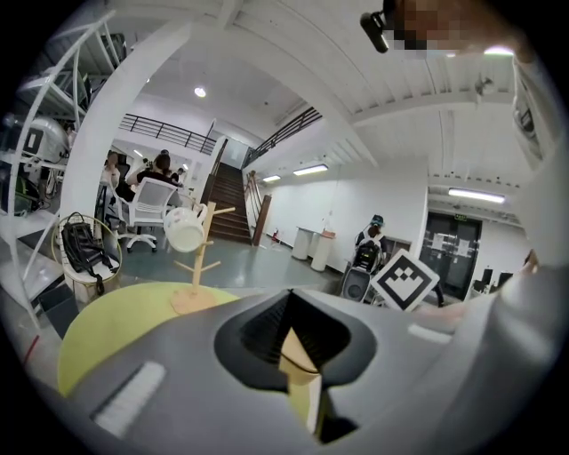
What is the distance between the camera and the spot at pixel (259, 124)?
About 5.72 metres.
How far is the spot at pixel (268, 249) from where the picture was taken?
About 3.24 metres.
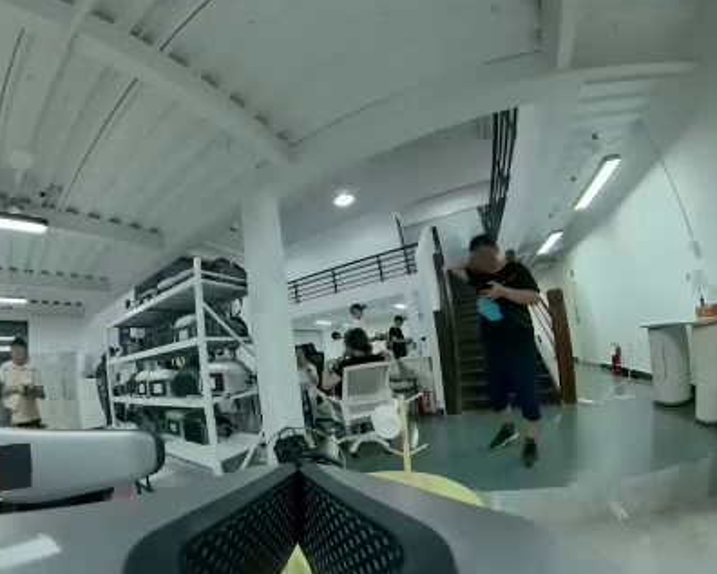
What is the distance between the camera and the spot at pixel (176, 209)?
About 2.38 metres.
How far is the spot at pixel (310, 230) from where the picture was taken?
About 8.16 metres.
